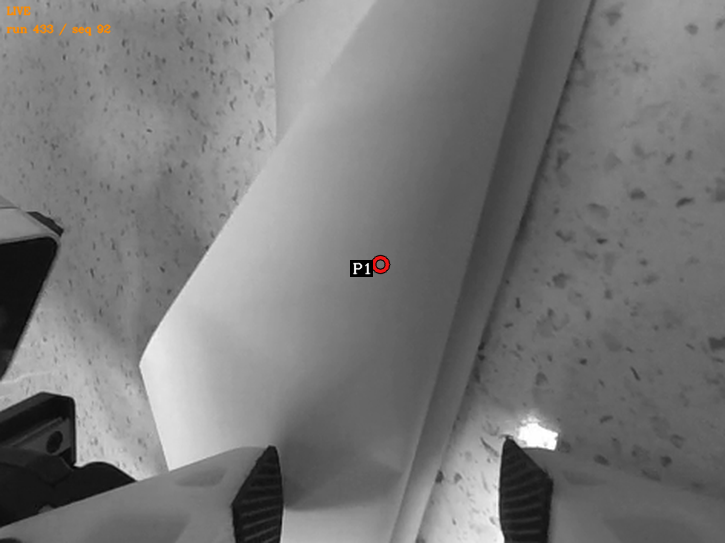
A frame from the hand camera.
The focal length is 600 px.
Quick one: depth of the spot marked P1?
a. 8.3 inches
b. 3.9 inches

b.

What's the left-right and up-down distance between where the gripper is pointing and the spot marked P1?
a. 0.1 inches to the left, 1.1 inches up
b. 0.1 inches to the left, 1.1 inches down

a.

